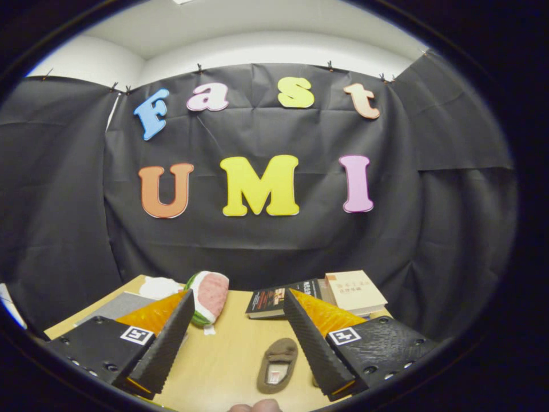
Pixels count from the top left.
camera range to the cream-covered book at 355,292: 51.0 cm.
camera range to the plush watermelon slice at 209,296: 51.0 cm.
camera range to the dark book at 270,301: 56.9 cm.
camera range to point 126,193: 79.9 cm.
camera range to point 204,141: 80.7 cm.
